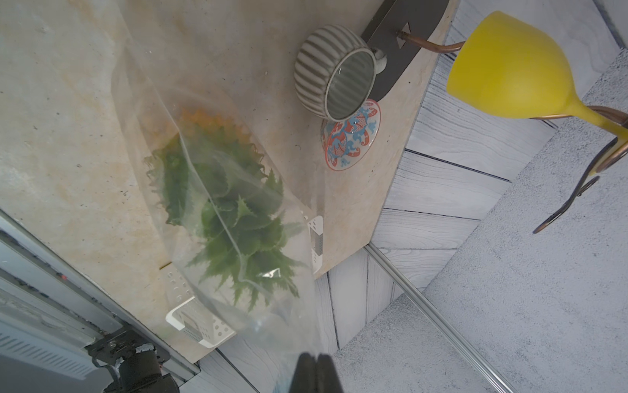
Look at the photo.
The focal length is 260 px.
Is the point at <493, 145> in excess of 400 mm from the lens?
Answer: Yes
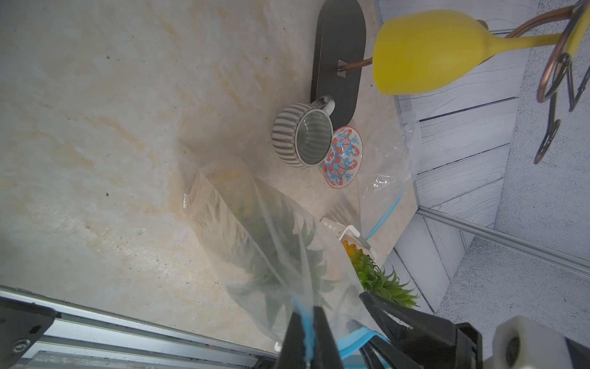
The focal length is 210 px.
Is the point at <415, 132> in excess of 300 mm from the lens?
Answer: Yes
